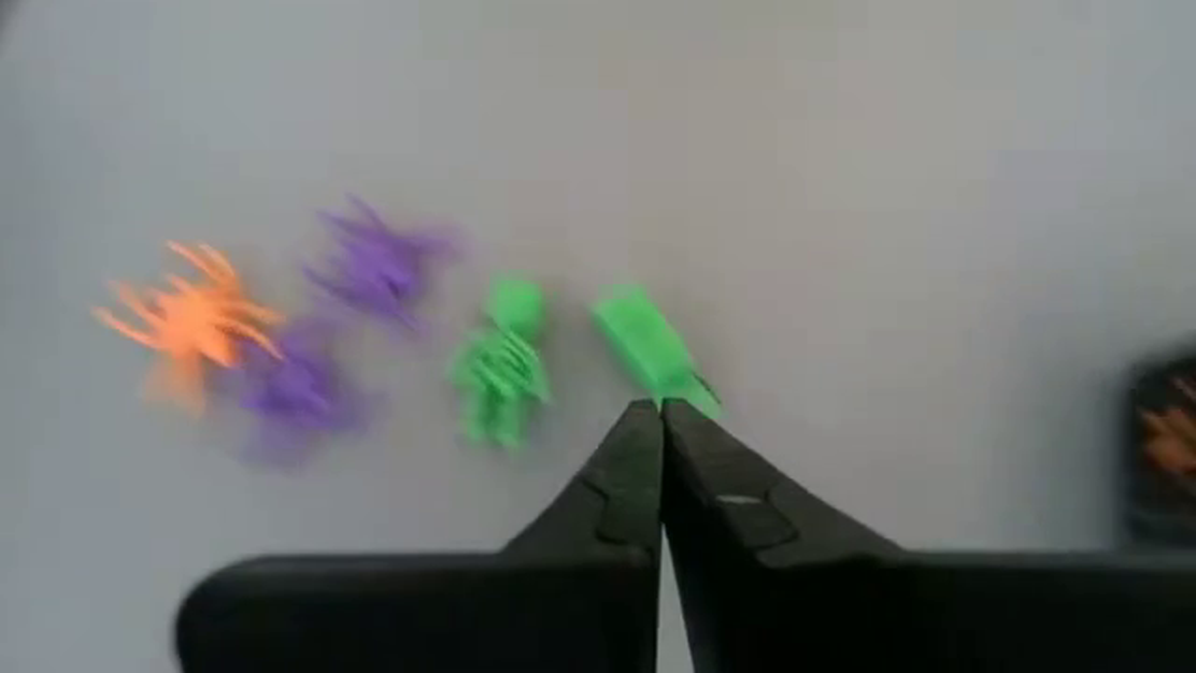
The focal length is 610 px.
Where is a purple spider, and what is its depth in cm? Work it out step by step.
Position in the image: (376, 281)
Edges: (356, 307), (388, 229)
Span in pixels = sqrt((388 - 356)^2 + (307 - 229)^2) = 84 px
Physical span: about 1.9 cm
Distance = focal length * physical span / span in pixels = 610 * 1.9 / 84 = 13.8 cm
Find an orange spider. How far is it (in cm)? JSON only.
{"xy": [193, 316], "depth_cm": 12.8}
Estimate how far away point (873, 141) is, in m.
0.156
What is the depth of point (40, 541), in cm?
11.9
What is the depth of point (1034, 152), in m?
0.161
